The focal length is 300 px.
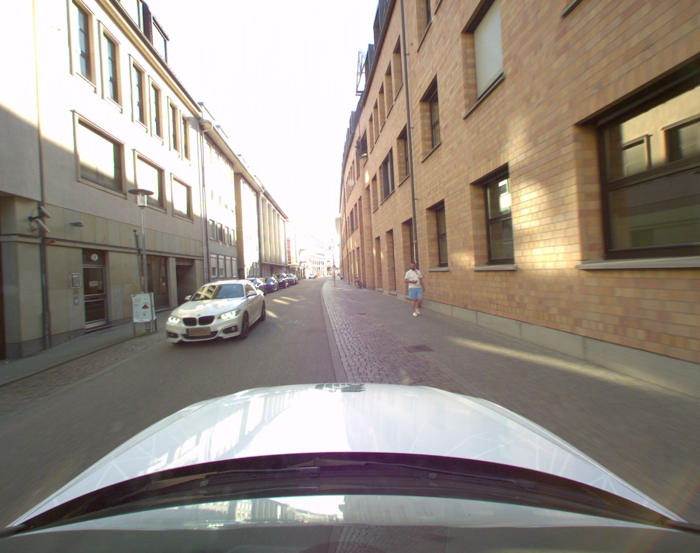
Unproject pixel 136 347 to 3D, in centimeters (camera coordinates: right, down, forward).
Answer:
(-513, 169, 704)

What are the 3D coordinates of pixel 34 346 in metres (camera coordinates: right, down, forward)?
(-8.42, 1.85, 7.70)

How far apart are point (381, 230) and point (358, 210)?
25.4 feet

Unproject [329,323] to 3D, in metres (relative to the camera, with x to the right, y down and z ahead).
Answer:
(-0.62, 1.40, 9.22)

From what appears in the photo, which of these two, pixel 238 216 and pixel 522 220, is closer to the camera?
pixel 522 220

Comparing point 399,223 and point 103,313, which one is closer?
point 103,313

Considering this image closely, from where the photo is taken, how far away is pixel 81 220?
934 centimetres

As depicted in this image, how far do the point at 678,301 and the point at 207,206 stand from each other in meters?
21.9

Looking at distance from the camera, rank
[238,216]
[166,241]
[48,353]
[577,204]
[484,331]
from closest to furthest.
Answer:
[577,204] < [484,331] < [48,353] < [166,241] < [238,216]

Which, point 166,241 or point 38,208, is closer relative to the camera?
point 38,208

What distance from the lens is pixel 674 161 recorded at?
12.2 feet

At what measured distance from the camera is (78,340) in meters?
8.65

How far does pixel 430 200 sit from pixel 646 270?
6839mm

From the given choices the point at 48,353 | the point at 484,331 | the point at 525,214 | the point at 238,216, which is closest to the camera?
the point at 525,214

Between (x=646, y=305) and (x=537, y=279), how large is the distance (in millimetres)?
1767

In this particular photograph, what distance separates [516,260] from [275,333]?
5.64 metres

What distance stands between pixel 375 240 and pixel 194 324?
47.0ft

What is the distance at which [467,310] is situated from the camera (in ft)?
26.6

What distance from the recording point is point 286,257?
56926 millimetres

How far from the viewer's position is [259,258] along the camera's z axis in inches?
1381

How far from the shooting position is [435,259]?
10638mm

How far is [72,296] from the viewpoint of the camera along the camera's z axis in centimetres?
894

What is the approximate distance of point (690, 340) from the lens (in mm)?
3424
